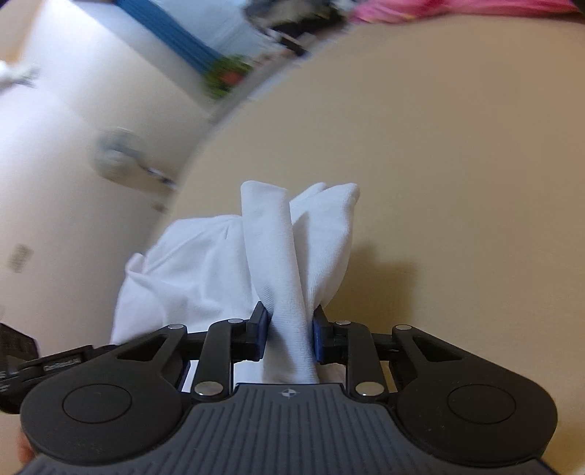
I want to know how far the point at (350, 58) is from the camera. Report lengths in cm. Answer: Close to 75.4 centimeters.
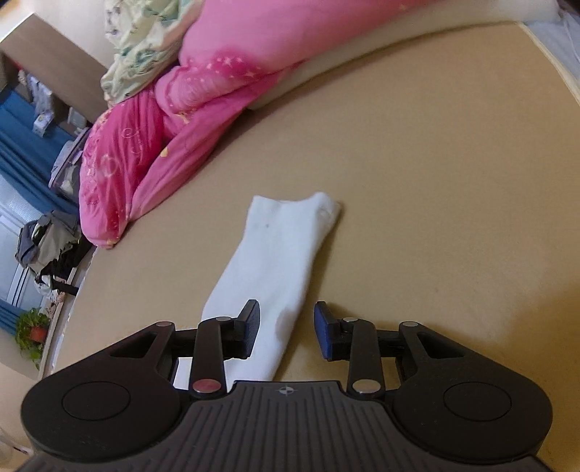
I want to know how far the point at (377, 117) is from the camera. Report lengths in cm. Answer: Close to 22.0 centimeters.
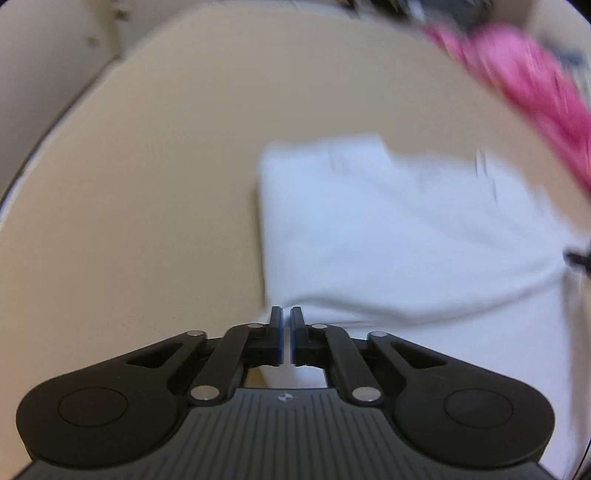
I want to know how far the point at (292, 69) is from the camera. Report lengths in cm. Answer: Close to 45.3 centimeters.
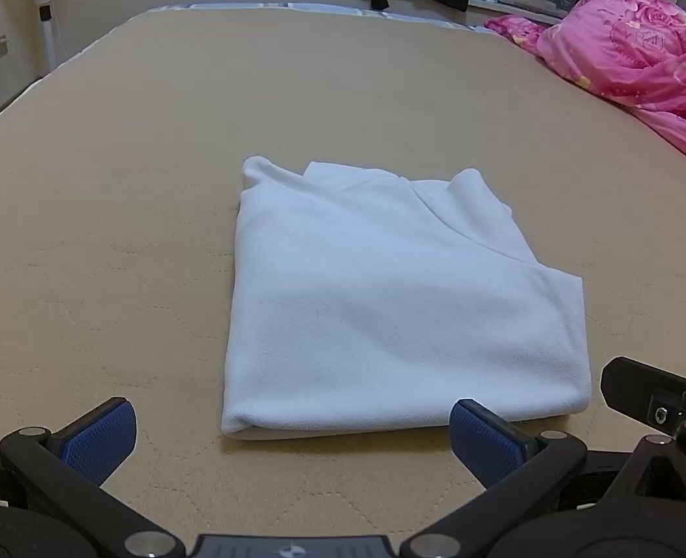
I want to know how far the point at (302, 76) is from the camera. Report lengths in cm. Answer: Close to 86.5 centimeters.
